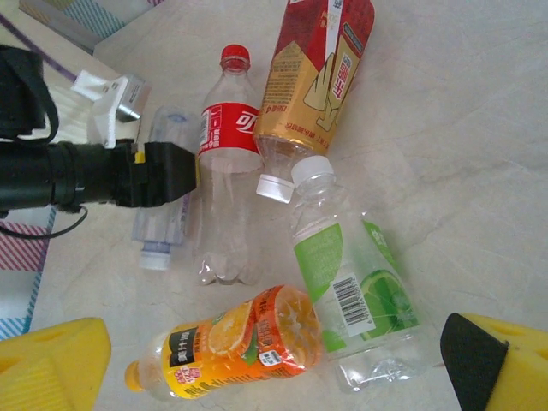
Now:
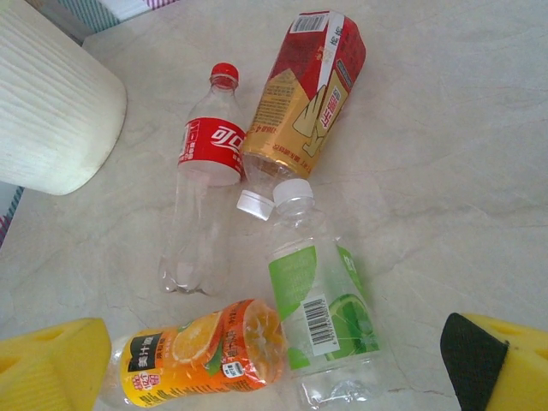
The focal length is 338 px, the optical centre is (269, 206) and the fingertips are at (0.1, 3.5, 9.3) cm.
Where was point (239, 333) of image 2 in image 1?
[271, 321]
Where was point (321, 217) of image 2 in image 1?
[344, 193]
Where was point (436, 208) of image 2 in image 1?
[468, 169]
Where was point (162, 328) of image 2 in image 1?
[197, 322]
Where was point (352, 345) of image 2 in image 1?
[388, 323]
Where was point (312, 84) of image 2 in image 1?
[319, 54]
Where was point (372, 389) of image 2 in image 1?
[416, 366]
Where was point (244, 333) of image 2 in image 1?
[277, 321]
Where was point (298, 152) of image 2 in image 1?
[312, 128]
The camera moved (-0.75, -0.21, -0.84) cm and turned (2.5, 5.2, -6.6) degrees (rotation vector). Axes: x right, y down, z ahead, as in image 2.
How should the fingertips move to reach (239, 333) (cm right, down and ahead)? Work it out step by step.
In image 1: (271, 321)
Lens distortion: small
Without the rotation = (271, 321) rotated by (-2.5, -5.2, 6.6) degrees = (226, 336)
Shift in x = 226 − 239 = -13 px
Pixels from centre = 226 − 269 = -43 px
Depth = (focal length × move right − pixels from centre × move ahead) ÷ shift = (338 × (-0.75) − (-43) × (-0.84)) ÷ (-13) = (-253.5 − 36.12) ÷ (-13) = -289.62 ÷ (-13) = 22.3 cm
Right of the camera = (x − centre x) × depth ÷ focal length = (239 − 269) × 22.3 ÷ 338 = -2.0 cm
Down from the camera = (y − centre y) × depth ÷ focal length = (333 − 206) × 22.3 ÷ 338 = 8.4 cm
Offset = (right, down, depth) − fingertips = (-2.0, 8.4, 22.3) − (0.1, 3.5, 9.3) = (-2.1, 4.9, 13.0) cm
Between the fingers? no
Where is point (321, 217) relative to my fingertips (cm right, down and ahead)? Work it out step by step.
In image 1: (344, 193)
Lens distortion: small
Without the rotation = (344, 193) rotated by (-2.5, -5.2, 6.6) degrees = (313, 215)
Shift in x = 313 − 321 = -8 px, too small to triangulate
Depth ≈ 24.9 cm
Right of the camera = (x − centre x) × depth ÷ focal length = (321 − 269) × 24.9 ÷ 338 = 3.8 cm
Down from the camera = (y − centre y) × depth ÷ focal length = (217 − 206) × 24.9 ÷ 338 = 0.8 cm
Offset = (right, down, depth) − fingertips = (3.8, 0.8, 24.9) − (0.1, 3.5, 9.3) = (3.7, -2.7, 15.6) cm
Between the fingers? no
